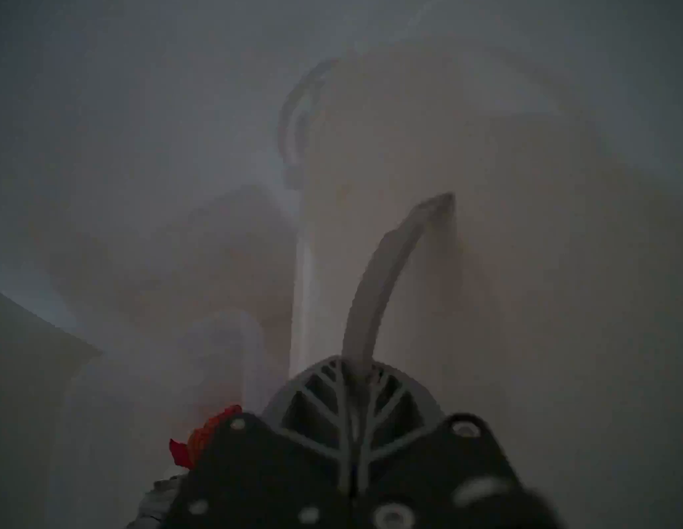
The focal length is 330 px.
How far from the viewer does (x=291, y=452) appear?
0.222 feet

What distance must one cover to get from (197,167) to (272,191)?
84 millimetres

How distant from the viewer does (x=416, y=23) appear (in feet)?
0.834

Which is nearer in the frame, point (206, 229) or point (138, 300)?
point (206, 229)

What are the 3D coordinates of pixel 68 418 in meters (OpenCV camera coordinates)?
(-0.301, 0.167, 0.302)

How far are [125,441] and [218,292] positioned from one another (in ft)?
1.163

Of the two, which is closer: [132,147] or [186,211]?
[132,147]

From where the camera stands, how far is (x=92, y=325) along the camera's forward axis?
0.528 meters

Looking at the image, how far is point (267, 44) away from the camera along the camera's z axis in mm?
258

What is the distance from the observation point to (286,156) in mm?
344

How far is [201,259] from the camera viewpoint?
44.5 cm

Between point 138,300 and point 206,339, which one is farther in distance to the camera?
point 138,300

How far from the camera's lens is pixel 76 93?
256mm

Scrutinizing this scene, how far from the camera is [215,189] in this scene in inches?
14.35

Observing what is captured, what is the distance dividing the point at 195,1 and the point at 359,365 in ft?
0.968

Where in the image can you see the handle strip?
[383,277]

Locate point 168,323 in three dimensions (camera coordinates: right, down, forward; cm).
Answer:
(-30.3, 10.2, 55.0)

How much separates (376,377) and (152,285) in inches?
18.54
